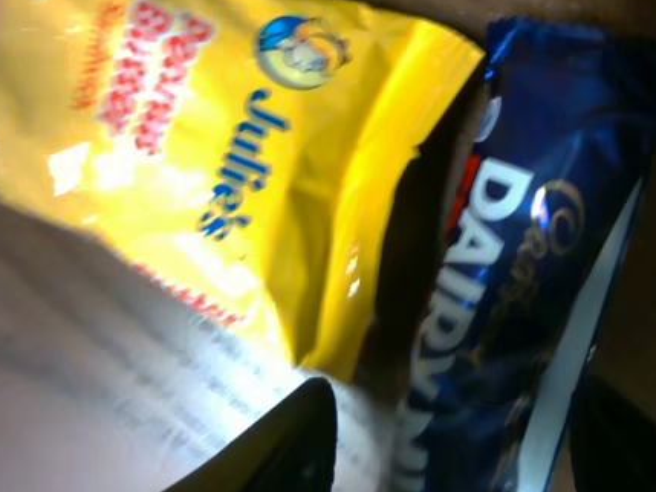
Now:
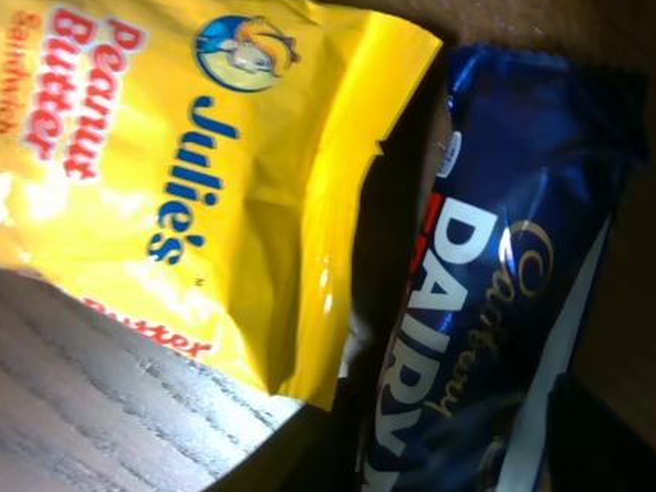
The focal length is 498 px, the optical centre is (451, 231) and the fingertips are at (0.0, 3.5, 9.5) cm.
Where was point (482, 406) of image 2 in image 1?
[511, 360]
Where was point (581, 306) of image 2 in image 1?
[612, 266]
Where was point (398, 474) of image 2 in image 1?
[432, 415]
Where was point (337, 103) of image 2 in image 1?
[379, 104]
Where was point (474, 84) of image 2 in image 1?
[513, 54]
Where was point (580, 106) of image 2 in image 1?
[613, 74]
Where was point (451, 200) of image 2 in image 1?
[489, 162]
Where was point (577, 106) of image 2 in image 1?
[611, 74]
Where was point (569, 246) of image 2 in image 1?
[600, 206]
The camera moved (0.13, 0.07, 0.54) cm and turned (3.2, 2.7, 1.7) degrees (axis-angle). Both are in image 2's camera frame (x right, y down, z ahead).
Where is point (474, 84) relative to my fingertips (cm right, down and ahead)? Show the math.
Same point in image 1: (513, 54)
Lens distortion: too large to triangulate
Depth by eye ≈ 7.8 cm
Right of the camera = (x − centre x) × depth / focal length = (474 − 451) × 7.8 / 498 = 0.4 cm
Down from the camera = (y − centre y) × depth / focal length = (84 − 231) × 7.8 / 498 = -2.3 cm
Offset = (right, down, depth) − fingertips = (0.4, -2.3, 7.8) − (0.0, 3.5, 9.5) = (0.4, -5.8, -1.7) cm
Would closing now pinch that exact spot? no
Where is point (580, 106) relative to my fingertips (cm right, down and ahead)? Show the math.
Same point in image 1: (613, 74)
Lens distortion: small
With the camera's turn undone = (613, 74) rotated by (-3.2, -2.7, -1.7) degrees = (581, 102)
Parallax in y = 102 − 106 = -4 px, too small to triangulate
Depth by eye ≈ 7.5 cm
Right of the camera = (x − centre x) × depth / focal length = (580 − 451) × 7.5 / 498 = 1.9 cm
Down from the camera = (y − centre y) × depth / focal length = (106 − 231) × 7.5 / 498 = -1.9 cm
Offset = (right, down, depth) − fingertips = (1.9, -1.9, 7.5) − (0.0, 3.5, 9.5) = (1.9, -5.4, -2.0) cm
Would closing now pinch that exact spot? no
